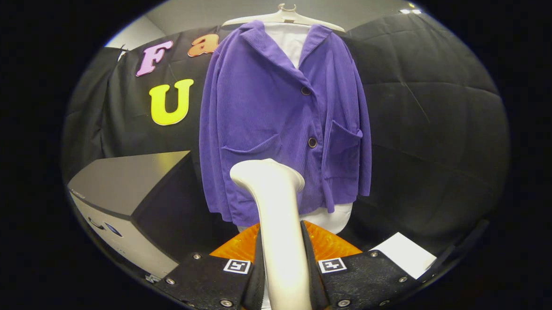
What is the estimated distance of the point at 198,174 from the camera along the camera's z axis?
2.745ft

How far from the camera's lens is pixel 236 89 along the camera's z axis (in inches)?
11.11

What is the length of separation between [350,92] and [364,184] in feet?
0.924

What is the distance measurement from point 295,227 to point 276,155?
22.8 centimetres

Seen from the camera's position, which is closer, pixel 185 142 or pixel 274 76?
pixel 274 76

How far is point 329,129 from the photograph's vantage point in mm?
312

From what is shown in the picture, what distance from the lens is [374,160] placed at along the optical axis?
709mm

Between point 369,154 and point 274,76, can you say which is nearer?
point 274,76

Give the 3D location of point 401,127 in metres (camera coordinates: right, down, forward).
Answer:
(0.561, -0.146, 0.514)

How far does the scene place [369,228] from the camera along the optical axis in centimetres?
73.2

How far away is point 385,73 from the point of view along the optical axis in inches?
20.34

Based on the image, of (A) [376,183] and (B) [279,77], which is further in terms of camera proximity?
(A) [376,183]

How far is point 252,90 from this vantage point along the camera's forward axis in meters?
0.289

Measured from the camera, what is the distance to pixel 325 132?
1.035ft

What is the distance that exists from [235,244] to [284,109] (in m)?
0.288

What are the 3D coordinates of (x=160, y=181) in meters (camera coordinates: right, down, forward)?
(-0.193, 0.048, 0.199)

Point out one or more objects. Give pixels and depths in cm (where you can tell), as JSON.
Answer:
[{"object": "white hanger", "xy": [284, 17]}, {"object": "purple corduroy jacket", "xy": [279, 117], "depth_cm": 31.4}, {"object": "grey box-like machine", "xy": [134, 202]}, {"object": "cream garment steamer", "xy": [275, 216], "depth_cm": 11.8}, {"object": "white sheet", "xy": [406, 254]}]

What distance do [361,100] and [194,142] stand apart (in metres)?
0.848
